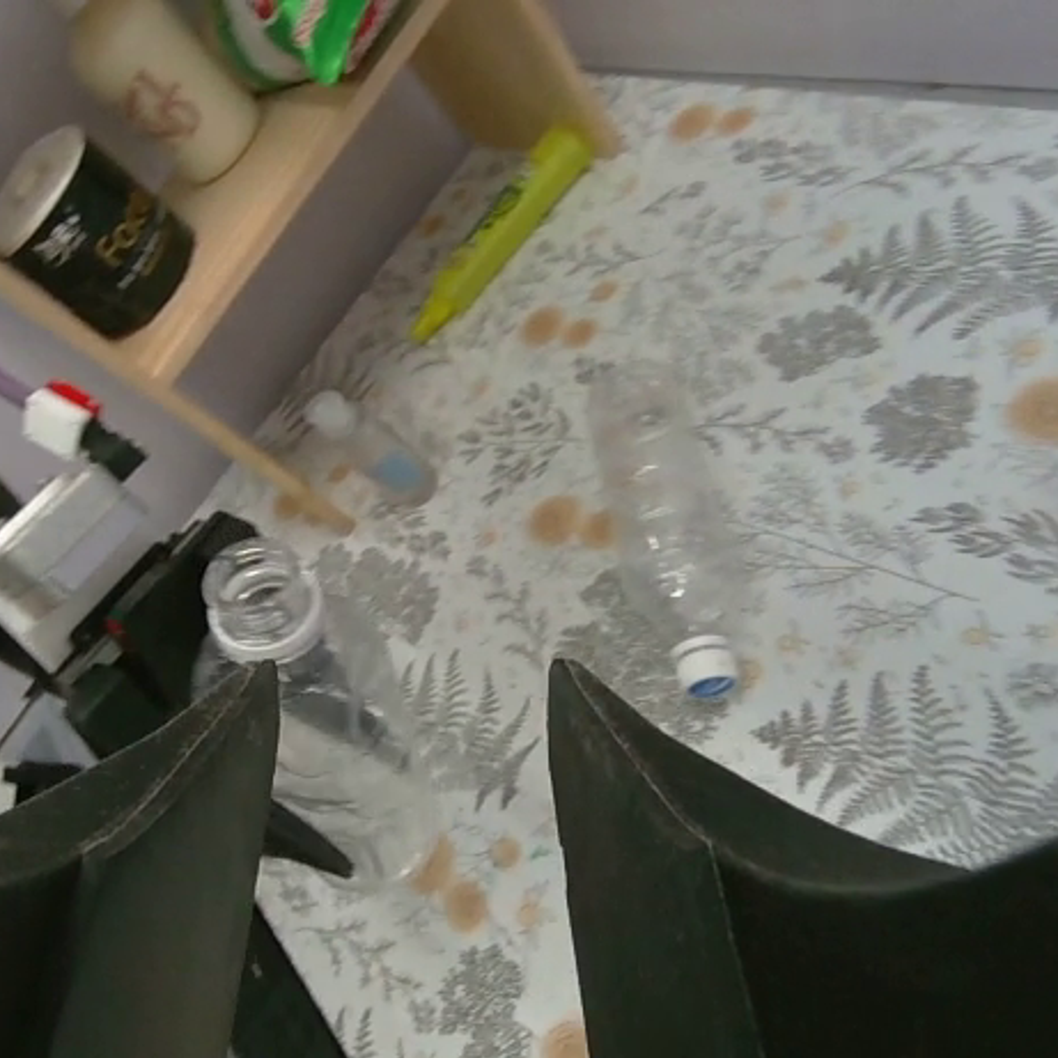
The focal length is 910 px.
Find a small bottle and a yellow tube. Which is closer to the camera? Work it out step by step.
Small bottle: pixel (377, 448), depth ≈ 65.6 cm
Yellow tube: pixel (561, 159), depth ≈ 74.3 cm
Comparison: 65.6 < 74.3
Closer: small bottle
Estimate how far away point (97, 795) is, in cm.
8.8
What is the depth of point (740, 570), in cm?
52.0
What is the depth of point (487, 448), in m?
0.685
